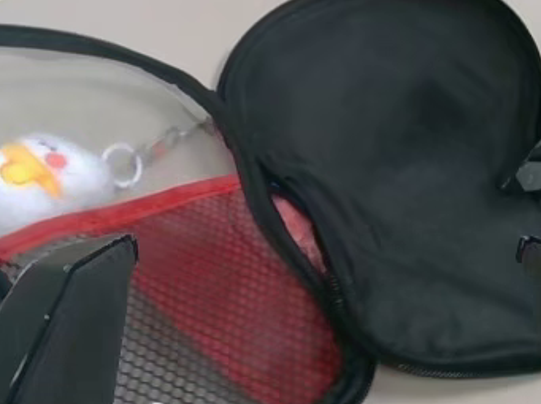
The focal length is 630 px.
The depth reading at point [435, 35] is 37.9 cm.
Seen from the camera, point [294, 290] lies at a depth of 24.7 cm.
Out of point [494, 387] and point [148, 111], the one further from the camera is point [148, 111].
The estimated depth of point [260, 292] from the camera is 24.4 cm.
